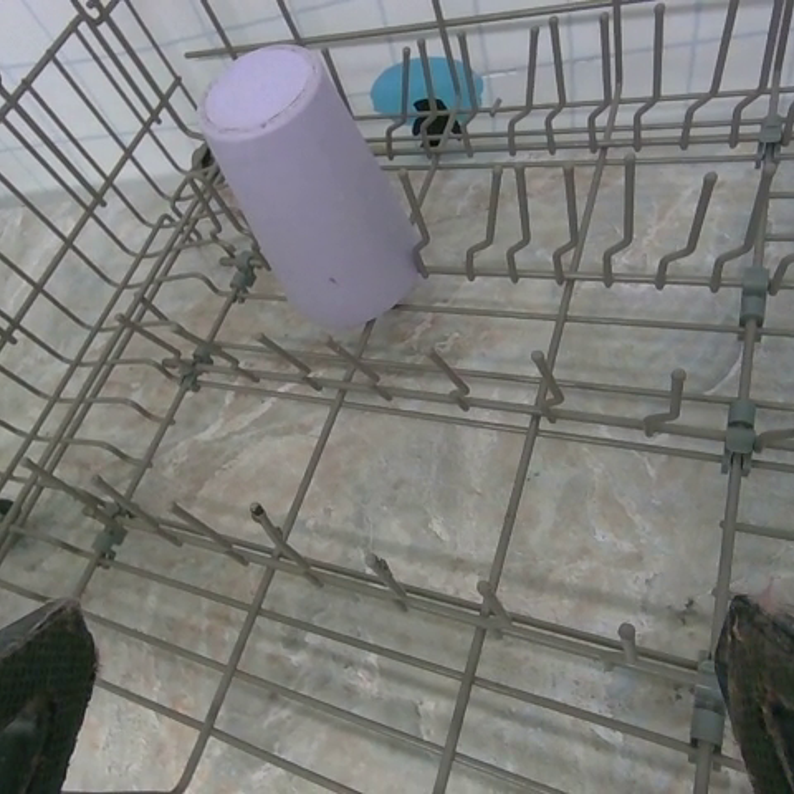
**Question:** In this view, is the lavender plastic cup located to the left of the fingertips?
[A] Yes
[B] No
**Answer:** A

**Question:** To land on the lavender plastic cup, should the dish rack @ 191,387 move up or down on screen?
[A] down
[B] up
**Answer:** B

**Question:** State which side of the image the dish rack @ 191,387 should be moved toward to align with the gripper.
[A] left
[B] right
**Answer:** B

